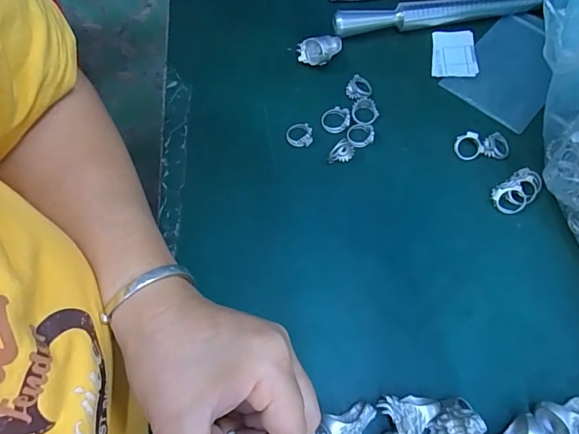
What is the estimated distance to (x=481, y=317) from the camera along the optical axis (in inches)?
11.50

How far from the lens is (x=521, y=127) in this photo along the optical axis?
13.63 inches

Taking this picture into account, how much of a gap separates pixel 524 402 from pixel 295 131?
0.829 ft

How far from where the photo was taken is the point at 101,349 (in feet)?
0.661

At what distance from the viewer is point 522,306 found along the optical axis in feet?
0.971

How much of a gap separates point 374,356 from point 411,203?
0.117 meters

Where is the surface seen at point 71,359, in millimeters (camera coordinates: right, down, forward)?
(-93, 61, 179)

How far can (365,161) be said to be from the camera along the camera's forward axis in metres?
0.340

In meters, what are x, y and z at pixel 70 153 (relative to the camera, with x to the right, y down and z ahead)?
(-0.125, -0.037, 0.241)

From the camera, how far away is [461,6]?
378mm

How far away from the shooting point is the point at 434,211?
0.321 meters

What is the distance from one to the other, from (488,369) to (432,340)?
0.128ft

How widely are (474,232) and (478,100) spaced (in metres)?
0.121

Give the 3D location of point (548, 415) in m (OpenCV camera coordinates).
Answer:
(0.165, 0.126, 0.268)

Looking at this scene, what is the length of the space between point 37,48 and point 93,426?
7.32 inches

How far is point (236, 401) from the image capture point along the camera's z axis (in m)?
0.189

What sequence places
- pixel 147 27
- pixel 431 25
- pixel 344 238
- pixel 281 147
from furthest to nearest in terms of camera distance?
pixel 147 27, pixel 431 25, pixel 281 147, pixel 344 238

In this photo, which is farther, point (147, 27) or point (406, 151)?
point (147, 27)

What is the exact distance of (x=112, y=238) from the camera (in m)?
0.224

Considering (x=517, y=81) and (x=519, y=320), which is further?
(x=517, y=81)

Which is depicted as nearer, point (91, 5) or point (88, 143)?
point (88, 143)

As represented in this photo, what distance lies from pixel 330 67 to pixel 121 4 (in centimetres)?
141.1

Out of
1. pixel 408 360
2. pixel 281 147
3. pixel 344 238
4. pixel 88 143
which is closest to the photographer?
pixel 88 143
